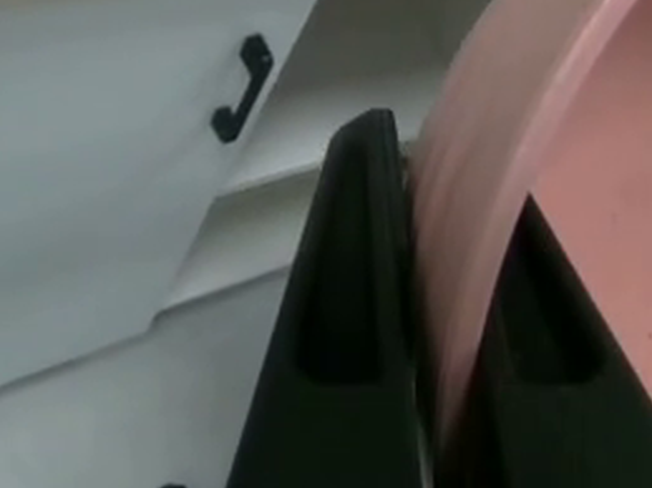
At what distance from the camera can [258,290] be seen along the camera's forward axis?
1193 mm

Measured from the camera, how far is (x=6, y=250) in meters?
0.606

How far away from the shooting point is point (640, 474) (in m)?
0.069

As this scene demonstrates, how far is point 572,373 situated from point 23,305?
2.274 ft

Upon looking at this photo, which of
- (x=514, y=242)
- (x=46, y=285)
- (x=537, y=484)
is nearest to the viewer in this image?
(x=537, y=484)

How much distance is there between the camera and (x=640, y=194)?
0.147 meters

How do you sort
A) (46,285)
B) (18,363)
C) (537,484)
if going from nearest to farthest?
(537,484), (46,285), (18,363)

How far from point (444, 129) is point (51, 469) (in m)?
0.995

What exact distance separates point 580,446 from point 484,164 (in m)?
0.031

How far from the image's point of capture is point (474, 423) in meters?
0.081

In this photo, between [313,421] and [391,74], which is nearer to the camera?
[313,421]

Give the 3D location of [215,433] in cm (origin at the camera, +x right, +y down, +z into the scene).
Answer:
(-14.0, 24.4, 109.2)

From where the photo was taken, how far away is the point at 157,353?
1101 millimetres

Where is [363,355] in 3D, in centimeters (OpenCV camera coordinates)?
(0.4, 1.1, 8.3)

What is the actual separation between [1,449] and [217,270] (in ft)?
1.055

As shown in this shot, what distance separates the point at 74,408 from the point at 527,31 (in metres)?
1.021

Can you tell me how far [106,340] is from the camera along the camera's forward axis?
932 millimetres

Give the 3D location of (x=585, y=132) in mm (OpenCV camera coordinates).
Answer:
(45, -19, 139)

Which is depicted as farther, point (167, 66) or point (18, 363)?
point (18, 363)

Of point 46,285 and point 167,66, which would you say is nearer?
point 167,66

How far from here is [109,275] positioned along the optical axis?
0.758 metres

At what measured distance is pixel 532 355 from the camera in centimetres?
8.4
